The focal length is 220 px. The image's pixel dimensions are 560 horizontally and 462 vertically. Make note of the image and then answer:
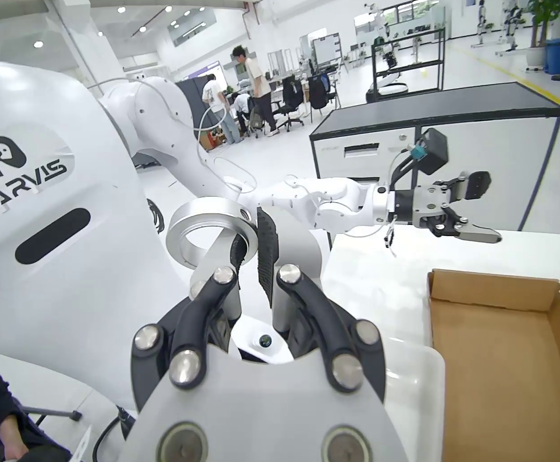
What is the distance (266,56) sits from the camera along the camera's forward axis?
567.5cm

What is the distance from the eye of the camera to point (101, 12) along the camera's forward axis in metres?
3.67

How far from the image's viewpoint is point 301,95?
12.584ft

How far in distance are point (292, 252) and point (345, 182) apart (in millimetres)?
348

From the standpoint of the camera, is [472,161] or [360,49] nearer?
[472,161]

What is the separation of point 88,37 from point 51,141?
19.327 feet

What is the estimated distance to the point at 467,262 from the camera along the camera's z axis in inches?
19.22

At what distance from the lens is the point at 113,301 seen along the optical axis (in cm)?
25.4

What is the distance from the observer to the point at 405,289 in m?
0.48

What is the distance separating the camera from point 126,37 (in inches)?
176.17

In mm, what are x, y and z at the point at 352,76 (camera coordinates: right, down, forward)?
(1642, -3555, 4755)

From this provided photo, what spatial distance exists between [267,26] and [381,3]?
114.03 inches

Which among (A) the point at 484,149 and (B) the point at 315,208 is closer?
(B) the point at 315,208

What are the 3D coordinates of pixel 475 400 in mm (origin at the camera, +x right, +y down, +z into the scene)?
(296, 256, 312)

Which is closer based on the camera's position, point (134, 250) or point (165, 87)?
point (134, 250)

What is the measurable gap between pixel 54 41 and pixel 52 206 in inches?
247.74

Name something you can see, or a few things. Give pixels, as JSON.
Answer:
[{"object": "metal ring", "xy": [183, 251]}]

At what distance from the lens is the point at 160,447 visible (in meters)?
0.04
